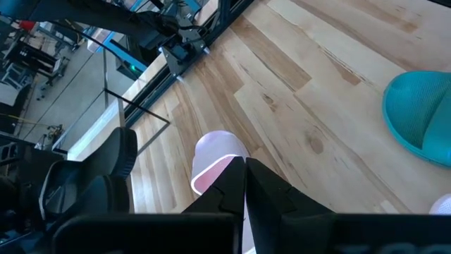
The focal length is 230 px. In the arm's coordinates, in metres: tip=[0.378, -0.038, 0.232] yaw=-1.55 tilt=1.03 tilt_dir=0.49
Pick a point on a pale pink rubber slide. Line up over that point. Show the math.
Pale pink rubber slide: pixel (220, 147)
Spot straight below the gripper: (355, 223)
Error right in the image ≈ -0.161 m
Error up in the image ≈ 0.125 m
Image right, in the arm's axes = (cos(yaw), sin(yaw)) = (cos(-1.55), sin(-1.55)) = (0.021, -1.000)
Image up, in the arm's axes = (-sin(yaw), cos(yaw)) = (1.000, 0.021)
Move = error right × image right + error up × image up = -0.161 × (0.021, -1.000) + 0.125 × (1.000, 0.021) = (0.122, 0.164) m
New position = tip + move = (0.378, -0.038) + (0.122, 0.164) = (0.500, 0.126) m
Distance to move = √(0.122² + 0.164²) = 0.204 m
Lined up before moving (within 0.02 m)? 0.204 ≥ 0.02, so no
